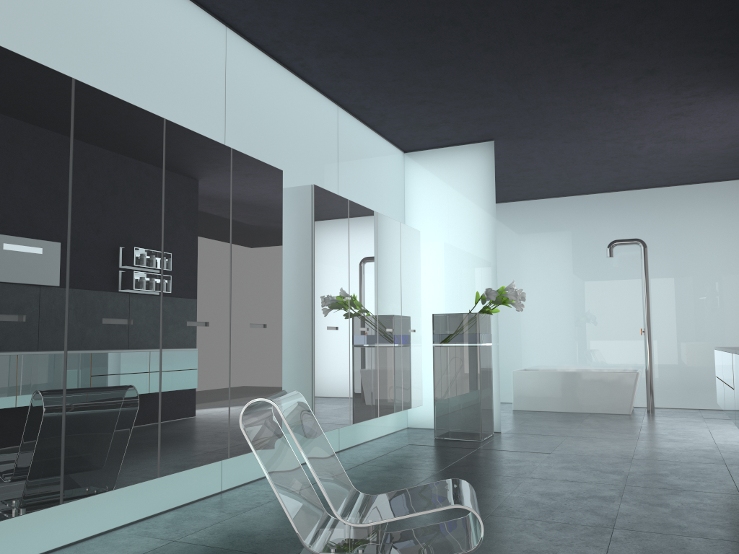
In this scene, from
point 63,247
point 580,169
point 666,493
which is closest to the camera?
point 63,247

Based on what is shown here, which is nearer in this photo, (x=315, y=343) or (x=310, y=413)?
(x=310, y=413)

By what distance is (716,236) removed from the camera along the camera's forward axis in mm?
10623

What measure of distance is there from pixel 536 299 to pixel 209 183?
8532 mm

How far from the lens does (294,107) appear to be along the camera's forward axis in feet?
20.5

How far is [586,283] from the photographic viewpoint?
11.4 m

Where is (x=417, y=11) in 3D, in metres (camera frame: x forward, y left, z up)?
(5.11, -0.38, 2.23)

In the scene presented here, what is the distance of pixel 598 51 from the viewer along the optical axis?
5.84 metres

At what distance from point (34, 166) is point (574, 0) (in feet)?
13.3

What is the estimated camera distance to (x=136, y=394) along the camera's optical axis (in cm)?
371

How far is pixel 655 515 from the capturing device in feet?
13.9

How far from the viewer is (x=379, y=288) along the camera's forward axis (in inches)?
274

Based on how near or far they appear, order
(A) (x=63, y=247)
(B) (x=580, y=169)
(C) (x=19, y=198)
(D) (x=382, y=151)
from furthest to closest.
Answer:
(B) (x=580, y=169) > (D) (x=382, y=151) > (A) (x=63, y=247) > (C) (x=19, y=198)

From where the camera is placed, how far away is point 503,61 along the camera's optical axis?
603 cm

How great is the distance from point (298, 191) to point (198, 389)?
2262mm

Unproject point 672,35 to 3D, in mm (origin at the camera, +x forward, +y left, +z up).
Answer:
(5544, -2623, 2213)

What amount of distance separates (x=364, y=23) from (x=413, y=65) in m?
0.93

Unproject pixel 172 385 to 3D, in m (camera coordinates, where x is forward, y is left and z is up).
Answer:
(3.98, 1.22, -0.59)

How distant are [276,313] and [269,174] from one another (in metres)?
1.10

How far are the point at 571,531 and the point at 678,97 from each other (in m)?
5.15

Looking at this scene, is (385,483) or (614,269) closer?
(385,483)

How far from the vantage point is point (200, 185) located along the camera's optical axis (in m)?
4.30

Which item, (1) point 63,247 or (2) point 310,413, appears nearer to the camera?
(1) point 63,247
